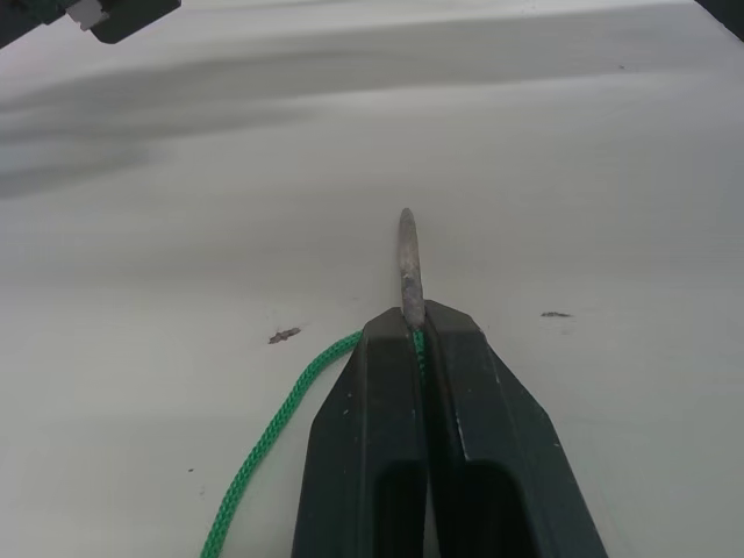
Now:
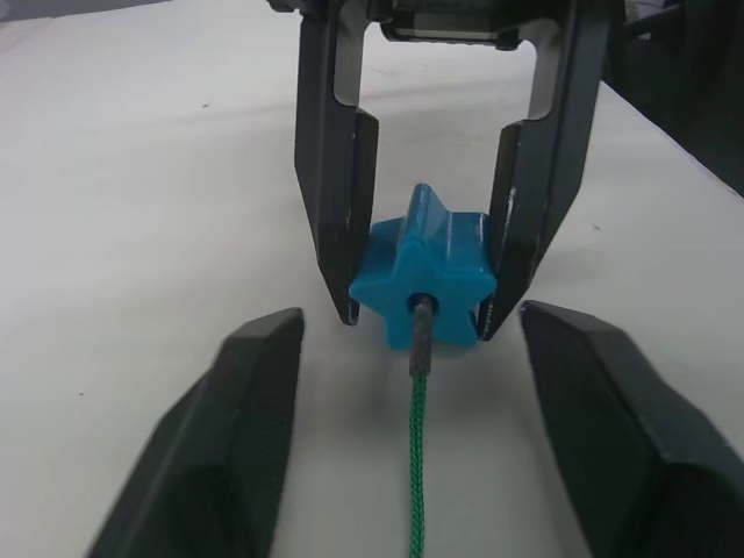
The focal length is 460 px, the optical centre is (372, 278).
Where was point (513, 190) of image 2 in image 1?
moved
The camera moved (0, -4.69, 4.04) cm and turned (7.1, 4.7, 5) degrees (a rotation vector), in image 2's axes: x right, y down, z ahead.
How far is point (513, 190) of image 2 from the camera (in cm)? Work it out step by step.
Same point in image 1: it moved, so can't triangulate
Estimated depth ≈ 9.0 cm
